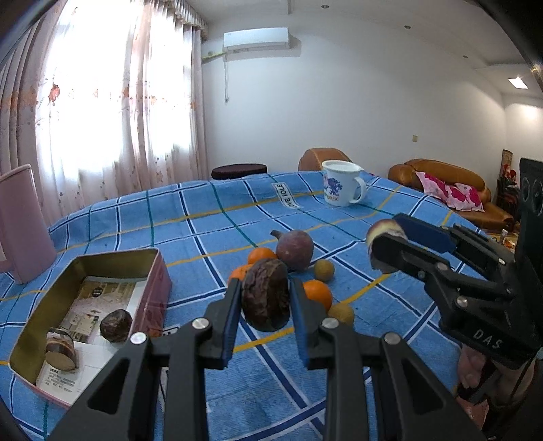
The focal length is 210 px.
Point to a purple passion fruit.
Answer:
(294, 249)

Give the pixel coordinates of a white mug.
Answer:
[340, 183]

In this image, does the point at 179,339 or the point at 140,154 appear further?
the point at 140,154

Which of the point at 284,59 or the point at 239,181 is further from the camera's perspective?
the point at 284,59

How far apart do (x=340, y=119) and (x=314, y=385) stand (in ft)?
8.871

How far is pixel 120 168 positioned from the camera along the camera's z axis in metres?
1.123

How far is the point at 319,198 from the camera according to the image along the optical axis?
52.0 centimetres

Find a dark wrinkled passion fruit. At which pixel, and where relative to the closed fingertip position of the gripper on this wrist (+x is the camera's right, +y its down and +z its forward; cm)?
(266,294), offset (0.1, -0.4, -3.0)

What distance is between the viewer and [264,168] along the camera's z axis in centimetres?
212.3

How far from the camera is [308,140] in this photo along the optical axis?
2.344 meters

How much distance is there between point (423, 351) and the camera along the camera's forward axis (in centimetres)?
12.6

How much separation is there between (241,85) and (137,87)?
145.0cm

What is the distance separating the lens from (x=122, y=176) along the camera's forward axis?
1147mm

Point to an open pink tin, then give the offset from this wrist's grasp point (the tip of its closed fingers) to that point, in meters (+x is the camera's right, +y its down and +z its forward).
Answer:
(154, 288), offset (-0.107, 0.019, 0.045)

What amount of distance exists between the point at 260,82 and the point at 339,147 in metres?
1.283

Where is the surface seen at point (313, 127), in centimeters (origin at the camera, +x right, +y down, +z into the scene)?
(58.7, -128.1, 226.9)

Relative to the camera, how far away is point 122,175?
1.147 metres

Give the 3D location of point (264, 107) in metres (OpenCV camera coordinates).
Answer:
(-0.008, -1.521, 2.211)

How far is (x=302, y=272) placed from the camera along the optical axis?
25.2cm

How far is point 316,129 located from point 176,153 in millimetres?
1652

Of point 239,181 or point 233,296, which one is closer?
point 233,296
